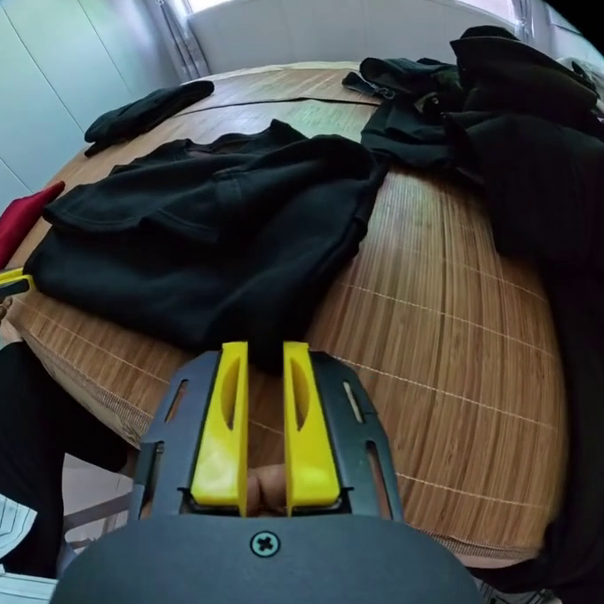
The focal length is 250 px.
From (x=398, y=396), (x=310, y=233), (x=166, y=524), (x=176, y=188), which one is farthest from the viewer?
(x=176, y=188)

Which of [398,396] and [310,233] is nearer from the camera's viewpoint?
[398,396]

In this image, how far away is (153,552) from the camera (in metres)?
0.028

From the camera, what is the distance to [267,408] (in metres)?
0.182

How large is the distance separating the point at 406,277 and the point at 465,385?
12.0 centimetres

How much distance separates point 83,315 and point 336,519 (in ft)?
1.243

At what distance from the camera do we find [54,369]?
0.236m

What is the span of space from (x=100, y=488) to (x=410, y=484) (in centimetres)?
113.8

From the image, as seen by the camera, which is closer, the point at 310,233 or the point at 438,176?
the point at 310,233

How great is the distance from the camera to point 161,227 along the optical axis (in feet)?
0.863

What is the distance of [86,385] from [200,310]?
172 millimetres

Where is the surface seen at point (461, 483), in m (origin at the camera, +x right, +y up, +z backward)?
(0.133, -0.131, -0.138)

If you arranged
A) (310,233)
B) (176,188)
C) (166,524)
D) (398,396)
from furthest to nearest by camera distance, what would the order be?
1. (176,188)
2. (310,233)
3. (398,396)
4. (166,524)

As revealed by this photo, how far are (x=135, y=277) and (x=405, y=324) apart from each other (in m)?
0.297

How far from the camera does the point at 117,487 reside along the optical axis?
0.584 metres

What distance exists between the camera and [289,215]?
249mm

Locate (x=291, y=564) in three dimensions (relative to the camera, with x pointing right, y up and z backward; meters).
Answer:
(0.000, -0.052, -0.031)

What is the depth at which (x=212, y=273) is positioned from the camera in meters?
0.242

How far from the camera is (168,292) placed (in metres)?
0.232

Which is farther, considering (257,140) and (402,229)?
(257,140)

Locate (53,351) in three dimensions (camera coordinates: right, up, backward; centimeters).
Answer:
(-34.7, -4.9, -23.0)

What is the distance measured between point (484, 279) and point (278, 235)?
0.755ft

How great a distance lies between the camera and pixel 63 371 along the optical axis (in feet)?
0.712
